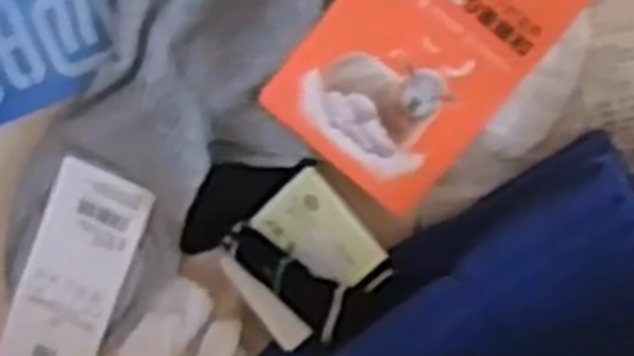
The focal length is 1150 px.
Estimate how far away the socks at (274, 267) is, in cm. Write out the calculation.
Edge pixels: (211, 169), (367, 322)
Actual span ≈ 9.2 cm
Apparent span = √((367 - 211)² + (322 - 169)²) = 219 px
Depth = focal length × actual span / apparent span = 1150 × 9.2 / 219 = 48.3 cm
